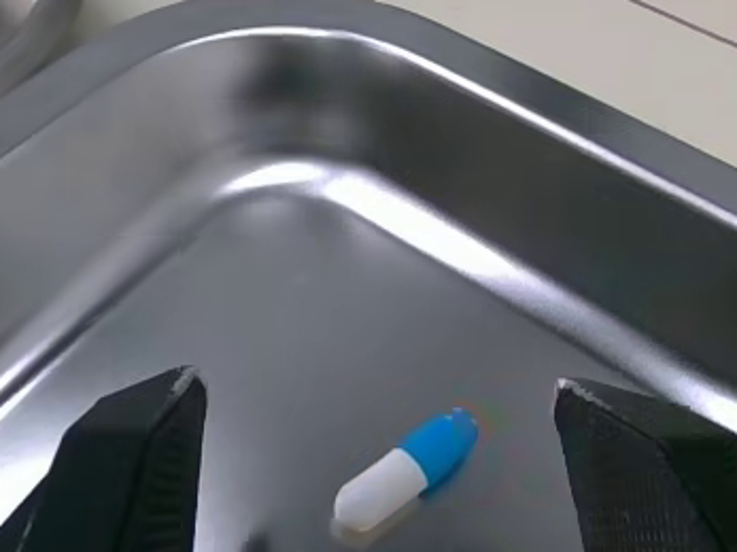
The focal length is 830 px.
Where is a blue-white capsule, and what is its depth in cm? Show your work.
Pixel: (436, 449)
Edges: (338, 525), (474, 420)
Size in pixels = sqrt((474 - 338)**2 + (525 - 420)**2) = 172 px
Actual size ~ 2.7 cm
Depth = focal length * actual size / size in pixels = 830 * 2.7 / 172 = 13.0 cm
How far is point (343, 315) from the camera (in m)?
0.147
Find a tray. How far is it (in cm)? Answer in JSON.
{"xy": [309, 198], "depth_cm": 15.7}
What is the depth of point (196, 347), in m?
0.143
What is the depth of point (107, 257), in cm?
14.4
